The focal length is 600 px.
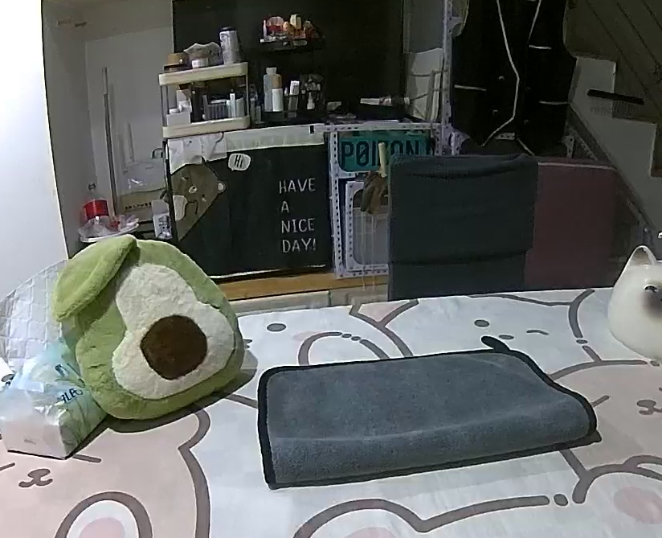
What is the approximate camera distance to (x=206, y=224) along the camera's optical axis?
91.49 inches

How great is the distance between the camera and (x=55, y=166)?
207.4 cm

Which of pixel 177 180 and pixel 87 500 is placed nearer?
pixel 87 500

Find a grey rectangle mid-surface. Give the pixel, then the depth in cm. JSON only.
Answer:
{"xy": [427, 416], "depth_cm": 53.0}

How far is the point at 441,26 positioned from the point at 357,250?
36.80 inches

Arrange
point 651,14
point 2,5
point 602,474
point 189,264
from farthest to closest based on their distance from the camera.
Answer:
point 651,14 > point 2,5 > point 189,264 > point 602,474

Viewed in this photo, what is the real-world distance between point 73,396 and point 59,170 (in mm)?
1839

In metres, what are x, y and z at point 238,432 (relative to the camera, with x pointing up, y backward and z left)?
(-0.150, -0.548, 0.089)

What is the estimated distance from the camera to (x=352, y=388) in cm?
59.0

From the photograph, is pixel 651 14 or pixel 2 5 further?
pixel 651 14

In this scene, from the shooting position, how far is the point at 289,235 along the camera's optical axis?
235.9cm

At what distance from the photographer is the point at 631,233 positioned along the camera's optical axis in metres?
2.434

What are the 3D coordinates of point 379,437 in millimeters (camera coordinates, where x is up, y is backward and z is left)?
(-140, -485, -40)

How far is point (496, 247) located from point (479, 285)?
0.111m

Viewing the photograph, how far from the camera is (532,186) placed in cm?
145.5

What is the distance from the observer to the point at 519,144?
7.238ft

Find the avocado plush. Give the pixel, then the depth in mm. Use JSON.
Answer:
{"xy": [149, 341], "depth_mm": 561}

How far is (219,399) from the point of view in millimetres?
606

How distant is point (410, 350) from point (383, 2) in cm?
215.3
